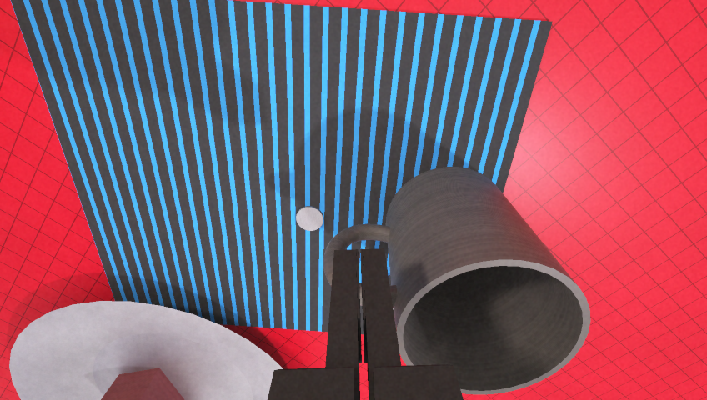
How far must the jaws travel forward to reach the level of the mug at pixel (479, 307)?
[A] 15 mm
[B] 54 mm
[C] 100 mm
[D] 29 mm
B
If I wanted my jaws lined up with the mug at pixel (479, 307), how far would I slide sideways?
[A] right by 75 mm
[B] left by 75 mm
A
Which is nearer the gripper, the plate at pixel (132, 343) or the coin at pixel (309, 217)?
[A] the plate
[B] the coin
B
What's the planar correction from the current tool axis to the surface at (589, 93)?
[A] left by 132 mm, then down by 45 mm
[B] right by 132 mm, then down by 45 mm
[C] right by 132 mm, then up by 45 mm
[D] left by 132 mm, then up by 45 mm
C
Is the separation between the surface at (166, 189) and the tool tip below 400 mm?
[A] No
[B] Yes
B
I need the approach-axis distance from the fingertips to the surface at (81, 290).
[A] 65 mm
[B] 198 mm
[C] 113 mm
C
